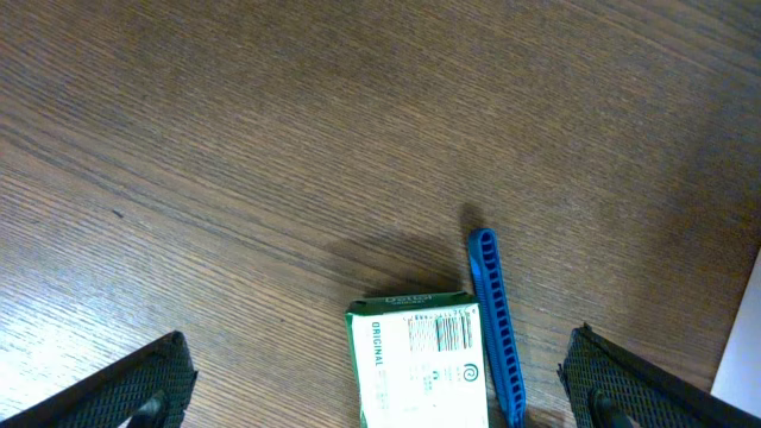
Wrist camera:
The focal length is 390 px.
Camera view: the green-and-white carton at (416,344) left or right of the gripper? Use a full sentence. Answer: Relative to the end effector, the green-and-white carton at (416,344) falls on the right.
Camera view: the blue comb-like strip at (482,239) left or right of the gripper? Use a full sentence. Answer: Relative to the end effector, the blue comb-like strip at (482,239) falls on the right.
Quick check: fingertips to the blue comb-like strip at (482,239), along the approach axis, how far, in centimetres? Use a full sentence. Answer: The axial distance from the jaws to the blue comb-like strip at (482,239) is 8.1 cm.
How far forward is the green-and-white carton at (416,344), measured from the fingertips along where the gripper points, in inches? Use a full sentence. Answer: Only counting the approach direction, the green-and-white carton at (416,344) is forward of the fingertip plane by 1.8 in.
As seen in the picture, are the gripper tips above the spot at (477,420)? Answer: Yes.
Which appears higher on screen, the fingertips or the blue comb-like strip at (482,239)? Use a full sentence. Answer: The blue comb-like strip at (482,239) is higher in the photo.
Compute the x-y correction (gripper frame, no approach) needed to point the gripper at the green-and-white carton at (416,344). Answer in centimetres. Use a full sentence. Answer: To line the gripper up with the green-and-white carton at (416,344) in its own frame, it should move 1.5 cm right and 4.2 cm down.
